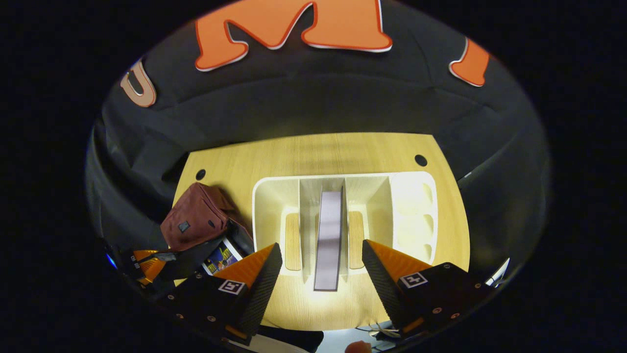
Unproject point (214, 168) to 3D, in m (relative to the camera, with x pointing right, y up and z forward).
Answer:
(-0.398, 0.055, 0.532)

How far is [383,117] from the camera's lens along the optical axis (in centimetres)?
41.2

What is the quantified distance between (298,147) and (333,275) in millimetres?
471

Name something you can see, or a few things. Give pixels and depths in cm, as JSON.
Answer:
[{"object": "bookshelf", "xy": [274, 196], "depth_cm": 34.2}]

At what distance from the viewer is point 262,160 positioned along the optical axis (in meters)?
0.53

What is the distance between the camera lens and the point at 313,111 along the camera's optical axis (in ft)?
1.25

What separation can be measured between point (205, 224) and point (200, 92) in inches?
15.38

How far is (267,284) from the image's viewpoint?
88 millimetres

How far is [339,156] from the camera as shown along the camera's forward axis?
51.0 cm

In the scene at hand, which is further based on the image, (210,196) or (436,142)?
(436,142)

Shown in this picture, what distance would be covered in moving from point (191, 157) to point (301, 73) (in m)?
0.67

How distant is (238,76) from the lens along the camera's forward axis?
0.23m

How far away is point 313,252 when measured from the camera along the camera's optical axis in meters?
0.37

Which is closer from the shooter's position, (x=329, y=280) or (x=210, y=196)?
(x=329, y=280)

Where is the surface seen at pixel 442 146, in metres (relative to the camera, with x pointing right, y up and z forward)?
(0.614, 0.187, 0.555)

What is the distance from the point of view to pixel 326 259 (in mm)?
173

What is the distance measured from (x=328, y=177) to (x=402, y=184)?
0.485 ft

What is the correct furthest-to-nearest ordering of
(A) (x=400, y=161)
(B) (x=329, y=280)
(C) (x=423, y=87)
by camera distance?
(A) (x=400, y=161)
(C) (x=423, y=87)
(B) (x=329, y=280)
